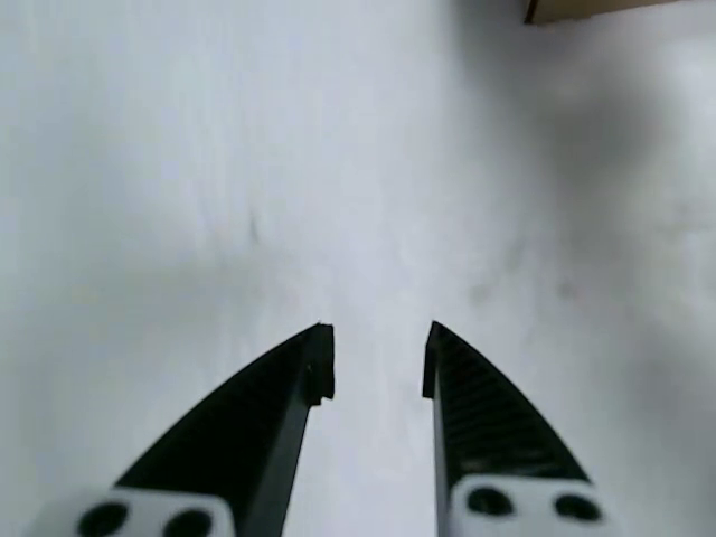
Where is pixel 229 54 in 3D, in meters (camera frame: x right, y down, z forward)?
(-0.061, -0.101, 0.239)

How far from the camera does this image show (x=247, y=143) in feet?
0.763

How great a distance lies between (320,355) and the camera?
124 millimetres

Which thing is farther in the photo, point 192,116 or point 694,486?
point 192,116

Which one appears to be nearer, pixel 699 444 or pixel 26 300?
pixel 699 444

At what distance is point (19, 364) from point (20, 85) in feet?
0.453

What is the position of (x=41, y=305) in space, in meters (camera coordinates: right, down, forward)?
(-0.149, 0.018, 0.238)

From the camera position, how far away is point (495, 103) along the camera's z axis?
0.218m

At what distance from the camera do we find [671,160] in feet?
0.674

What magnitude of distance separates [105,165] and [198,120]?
50 millimetres

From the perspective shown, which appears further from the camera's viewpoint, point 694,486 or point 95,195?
point 95,195

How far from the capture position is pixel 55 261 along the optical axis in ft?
0.787

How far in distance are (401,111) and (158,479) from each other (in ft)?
0.600

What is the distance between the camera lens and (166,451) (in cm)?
8.9

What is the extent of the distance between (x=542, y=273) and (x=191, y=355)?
0.155m

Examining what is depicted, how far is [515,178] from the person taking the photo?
0.701ft

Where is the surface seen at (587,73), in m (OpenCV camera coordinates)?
(0.097, -0.082, 0.214)

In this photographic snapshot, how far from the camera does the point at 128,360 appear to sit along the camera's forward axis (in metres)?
0.229

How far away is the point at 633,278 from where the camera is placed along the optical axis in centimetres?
20.3

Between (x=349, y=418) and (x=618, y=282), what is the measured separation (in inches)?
4.82

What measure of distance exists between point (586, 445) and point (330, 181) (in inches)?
5.94
